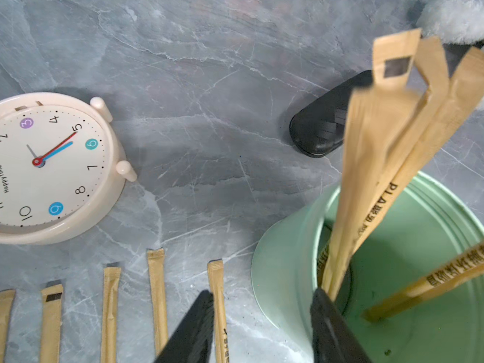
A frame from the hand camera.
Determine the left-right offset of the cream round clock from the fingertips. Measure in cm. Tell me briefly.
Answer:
Best guess: 19.8 cm left.
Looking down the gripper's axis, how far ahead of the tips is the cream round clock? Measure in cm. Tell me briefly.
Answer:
Estimated 12.1 cm.
